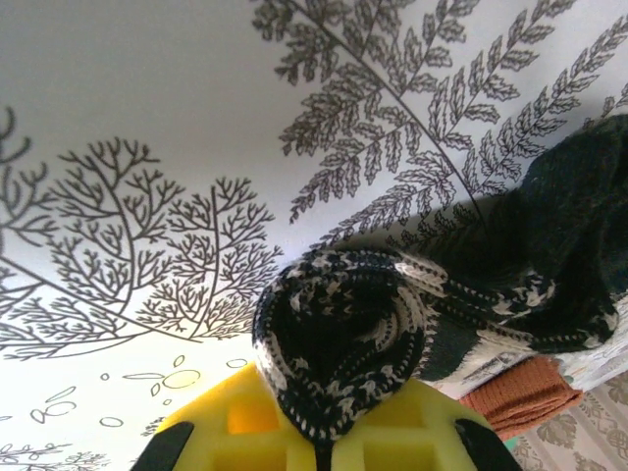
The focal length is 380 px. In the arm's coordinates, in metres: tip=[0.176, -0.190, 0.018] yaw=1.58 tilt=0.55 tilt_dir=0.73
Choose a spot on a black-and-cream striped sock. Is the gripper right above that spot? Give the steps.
Black-and-cream striped sock: pixel (343, 325)
Going straight down, the gripper lands at: (306, 332)
Offset right in the image ≈ 0.006 m
Offset up in the image ≈ 0.015 m
Image right, in the arm's axes = (cos(yaw), sin(yaw)) = (cos(1.58), sin(1.58)) = (-0.009, 1.000)
Image up, in the arm's axes = (-sin(yaw), cos(yaw)) = (-1.000, -0.009)
Move = offset right × image right + offset up × image up = 0.006 × (-0.009, 1.000) + 0.015 × (-1.000, -0.009) = (-0.015, 0.006) m
Goal = tip + move = (0.176, -0.190) + (-0.015, 0.006) = (0.161, -0.184) m
Distance to move = √((-0.015)² + 0.006²) = 0.016 m
Lined up (within 0.02 m)? 0.016 < 0.02, so yes
